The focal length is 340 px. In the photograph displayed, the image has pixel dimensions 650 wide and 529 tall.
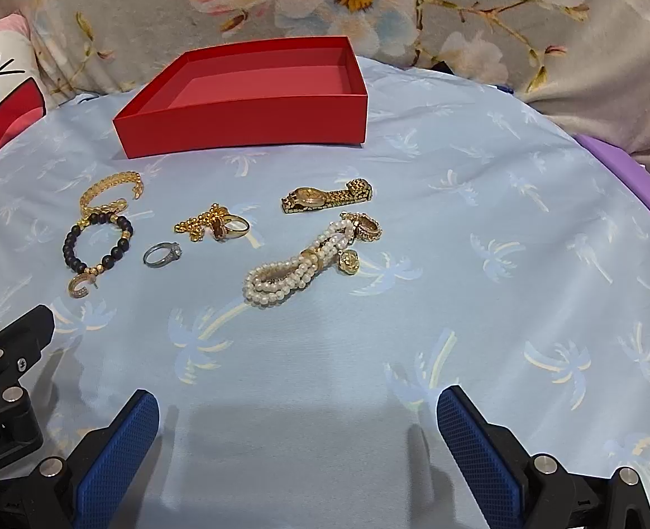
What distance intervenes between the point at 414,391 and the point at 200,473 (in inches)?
3.68

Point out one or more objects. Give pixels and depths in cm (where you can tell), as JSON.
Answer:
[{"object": "gold bangle", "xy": [109, 189]}, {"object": "red clover ring", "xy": [213, 226]}, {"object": "silver ring", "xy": [163, 253]}, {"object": "pearl bracelet", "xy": [296, 270]}, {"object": "empty red box", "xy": [240, 123], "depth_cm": 28.7}, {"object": "gold watch", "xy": [328, 195], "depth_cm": 24.0}]

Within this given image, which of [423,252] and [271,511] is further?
[423,252]

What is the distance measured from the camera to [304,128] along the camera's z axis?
0.295 m

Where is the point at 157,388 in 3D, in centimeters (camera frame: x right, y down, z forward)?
(-7.3, 5.3, 13.1)

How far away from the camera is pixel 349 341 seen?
15.5 centimetres

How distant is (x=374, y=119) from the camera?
363 millimetres

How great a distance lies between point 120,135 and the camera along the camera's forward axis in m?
0.284

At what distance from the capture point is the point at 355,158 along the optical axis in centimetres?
29.6

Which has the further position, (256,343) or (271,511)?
(256,343)

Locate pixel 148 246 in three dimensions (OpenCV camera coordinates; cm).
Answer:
(-11.2, -1.3, 20.1)

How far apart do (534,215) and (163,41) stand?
2.032 feet

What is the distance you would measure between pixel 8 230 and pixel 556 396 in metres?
0.428

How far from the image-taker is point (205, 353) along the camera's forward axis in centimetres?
14.6

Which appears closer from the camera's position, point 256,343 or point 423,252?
point 256,343

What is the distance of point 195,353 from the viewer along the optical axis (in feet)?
0.479

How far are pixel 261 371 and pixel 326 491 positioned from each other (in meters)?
0.059

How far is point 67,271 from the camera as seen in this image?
18.1 cm
